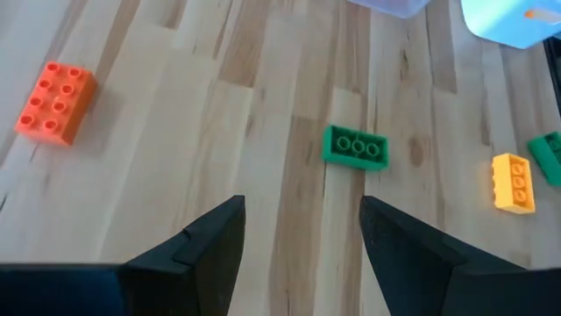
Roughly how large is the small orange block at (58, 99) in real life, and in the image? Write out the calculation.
True size ~ 6.6 cm
Edges: (41, 140), (73, 65)
Size in the image = sqrt((73 - 41)**2 + (140 - 65)**2) = 82 px
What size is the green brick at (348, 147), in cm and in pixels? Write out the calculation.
True size ~ 6.7 cm
Edges: (324, 142), (387, 155)
Size in the image = sqrt((387 - 324)**2 + (155 - 142)**2) = 64 px
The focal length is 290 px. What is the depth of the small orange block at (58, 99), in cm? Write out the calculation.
Depth = focal length * true size / size in the image = 290 * 6.6 / 82 = 23.3 cm
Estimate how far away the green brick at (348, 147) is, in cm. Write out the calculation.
Depth = focal length * true size / size in the image = 290 * 6.7 / 64 = 30.4 cm
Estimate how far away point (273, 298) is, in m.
0.239
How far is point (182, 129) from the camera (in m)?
0.263
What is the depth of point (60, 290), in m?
0.034
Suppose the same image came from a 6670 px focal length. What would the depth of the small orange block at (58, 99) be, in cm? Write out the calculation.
Depth = focal length * true size / size in the image = 6670 * 6.6 / 82 = 536.9 cm
